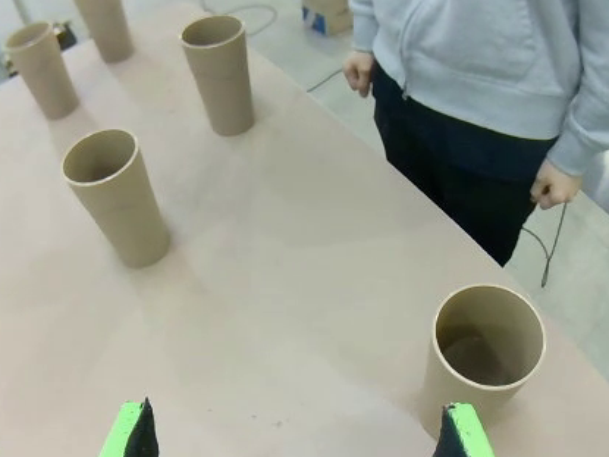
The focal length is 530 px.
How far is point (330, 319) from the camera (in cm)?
56.3
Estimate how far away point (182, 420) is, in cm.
52.2
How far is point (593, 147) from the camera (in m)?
0.585
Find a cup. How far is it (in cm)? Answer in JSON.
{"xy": [88, 165], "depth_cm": 57.3}
